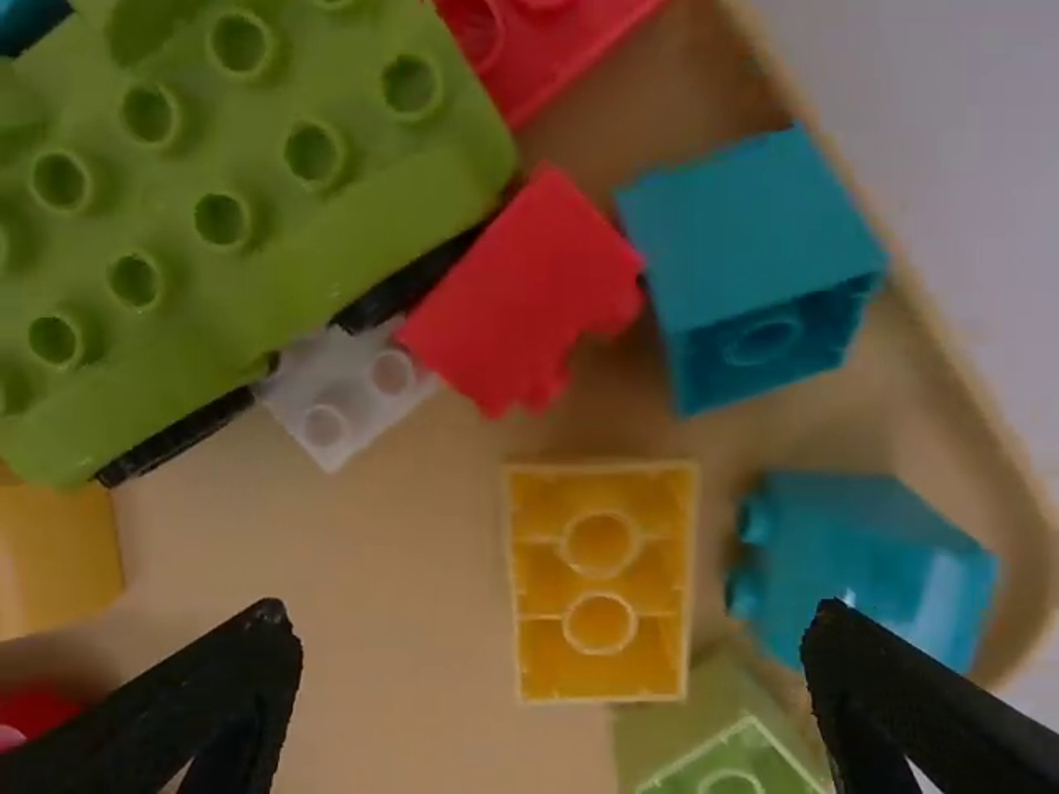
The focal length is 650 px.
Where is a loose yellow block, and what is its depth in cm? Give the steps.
Pixel: (599, 574)
Edge pixels: (512, 584), (691, 580)
Span in pixels = √((691 − 512)² + (584 − 580)²) = 179 px
Physical span ≈ 3.1 cm
Depth = focal length × physical span ÷ span in pixels = 650 × 3.1 ÷ 179 = 11.3 cm
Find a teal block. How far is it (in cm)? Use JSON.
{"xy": [869, 563], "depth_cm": 10.9}
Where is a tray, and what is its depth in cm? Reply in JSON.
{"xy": [381, 579], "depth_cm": 13.9}
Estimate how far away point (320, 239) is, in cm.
8.6
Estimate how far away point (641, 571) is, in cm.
11.6
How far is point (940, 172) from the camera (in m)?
0.116
